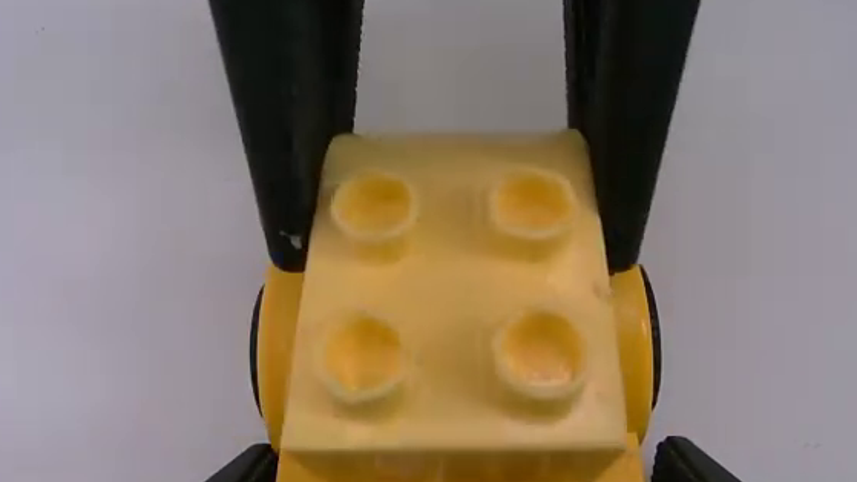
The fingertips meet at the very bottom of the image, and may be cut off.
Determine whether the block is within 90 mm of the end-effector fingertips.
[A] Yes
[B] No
[A] Yes

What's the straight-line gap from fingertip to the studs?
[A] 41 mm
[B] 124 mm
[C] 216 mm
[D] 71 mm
[A] 41 mm

